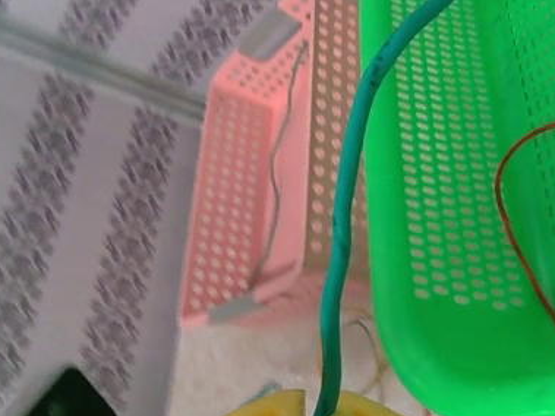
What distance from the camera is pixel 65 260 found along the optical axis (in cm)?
77.4

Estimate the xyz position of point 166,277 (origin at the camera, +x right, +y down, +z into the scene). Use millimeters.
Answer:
(-159, 100, 839)

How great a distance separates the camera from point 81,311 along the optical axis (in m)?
0.766

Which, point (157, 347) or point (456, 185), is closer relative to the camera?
point (456, 185)

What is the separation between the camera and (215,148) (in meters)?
0.629

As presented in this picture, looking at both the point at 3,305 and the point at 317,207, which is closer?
the point at 317,207

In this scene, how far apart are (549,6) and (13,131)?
0.678m

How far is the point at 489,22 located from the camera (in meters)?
0.397

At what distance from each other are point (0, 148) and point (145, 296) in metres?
0.272

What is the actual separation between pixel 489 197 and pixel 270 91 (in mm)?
385

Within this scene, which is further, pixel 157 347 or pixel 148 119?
pixel 148 119

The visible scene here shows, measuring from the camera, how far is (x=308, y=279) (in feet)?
1.295

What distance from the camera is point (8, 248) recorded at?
74.1 centimetres

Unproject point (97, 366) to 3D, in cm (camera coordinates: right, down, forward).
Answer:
(-23.2, 20.5, 75.7)

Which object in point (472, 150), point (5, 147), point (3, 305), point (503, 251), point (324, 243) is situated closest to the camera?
point (503, 251)

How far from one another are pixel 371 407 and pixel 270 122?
608mm

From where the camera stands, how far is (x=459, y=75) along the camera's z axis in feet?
1.204

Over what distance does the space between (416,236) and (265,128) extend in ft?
1.305

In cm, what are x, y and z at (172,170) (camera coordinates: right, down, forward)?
(-16.0, -5.7, 89.3)

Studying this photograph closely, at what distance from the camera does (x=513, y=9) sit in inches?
15.19

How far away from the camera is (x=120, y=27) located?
0.788 metres

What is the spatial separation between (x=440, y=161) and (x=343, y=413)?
0.870ft

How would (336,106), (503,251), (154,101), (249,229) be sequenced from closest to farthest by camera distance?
1. (503,251)
2. (336,106)
3. (249,229)
4. (154,101)
